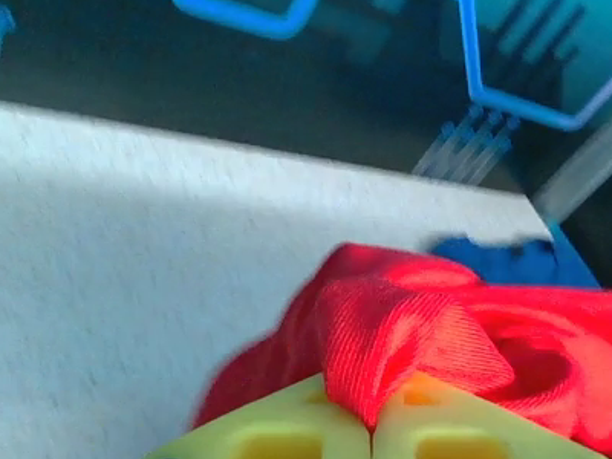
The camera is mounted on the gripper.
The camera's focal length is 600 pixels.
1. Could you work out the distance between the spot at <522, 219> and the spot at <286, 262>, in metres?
~0.443 m
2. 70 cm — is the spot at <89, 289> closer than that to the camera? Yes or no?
yes
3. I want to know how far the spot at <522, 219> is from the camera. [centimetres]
~85.9 cm
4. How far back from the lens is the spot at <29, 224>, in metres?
~0.474 m
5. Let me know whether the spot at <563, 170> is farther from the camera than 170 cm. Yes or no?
no
